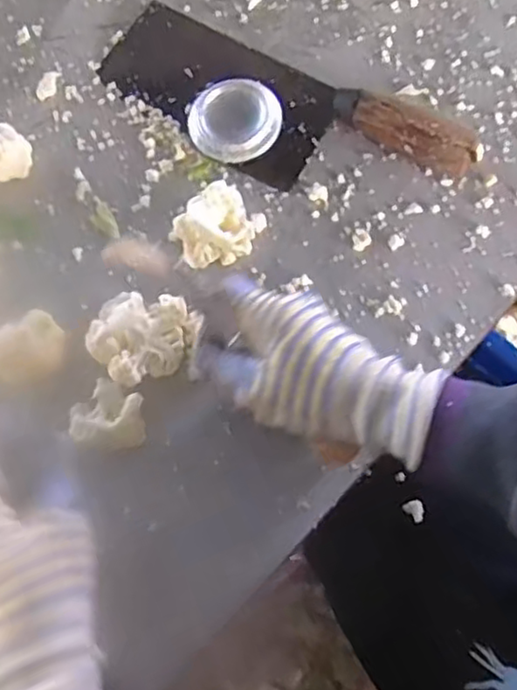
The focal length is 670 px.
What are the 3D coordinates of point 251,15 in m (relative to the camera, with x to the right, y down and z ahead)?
(-0.006, -0.246, 0.510)

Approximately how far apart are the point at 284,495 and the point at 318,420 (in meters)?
0.077

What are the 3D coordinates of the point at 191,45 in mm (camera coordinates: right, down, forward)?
(-48, -216, 492)

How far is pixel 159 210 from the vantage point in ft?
1.500

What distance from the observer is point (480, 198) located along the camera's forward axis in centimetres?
45.6

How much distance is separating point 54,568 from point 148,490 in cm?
9.4

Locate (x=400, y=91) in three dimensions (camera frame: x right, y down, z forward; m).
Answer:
(0.101, -0.180, 0.484)

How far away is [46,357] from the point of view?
1.331 feet

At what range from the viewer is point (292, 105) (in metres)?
0.472

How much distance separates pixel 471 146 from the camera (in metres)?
0.431

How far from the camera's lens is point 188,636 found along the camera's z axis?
0.367 m

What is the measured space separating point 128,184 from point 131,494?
210 millimetres

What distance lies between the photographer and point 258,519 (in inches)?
15.50

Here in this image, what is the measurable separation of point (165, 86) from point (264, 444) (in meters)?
0.267

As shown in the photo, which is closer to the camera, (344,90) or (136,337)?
(136,337)

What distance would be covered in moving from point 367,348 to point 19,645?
22.0 cm

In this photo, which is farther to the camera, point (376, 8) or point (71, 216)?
point (376, 8)

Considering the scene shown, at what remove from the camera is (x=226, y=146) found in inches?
18.07

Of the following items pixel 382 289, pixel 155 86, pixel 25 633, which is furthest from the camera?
pixel 155 86

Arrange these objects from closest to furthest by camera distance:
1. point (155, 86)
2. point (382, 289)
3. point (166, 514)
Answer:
point (166, 514) → point (382, 289) → point (155, 86)

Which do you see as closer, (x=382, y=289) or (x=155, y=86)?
(x=382, y=289)

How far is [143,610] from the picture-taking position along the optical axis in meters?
0.370

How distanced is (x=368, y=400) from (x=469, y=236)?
17.3 cm
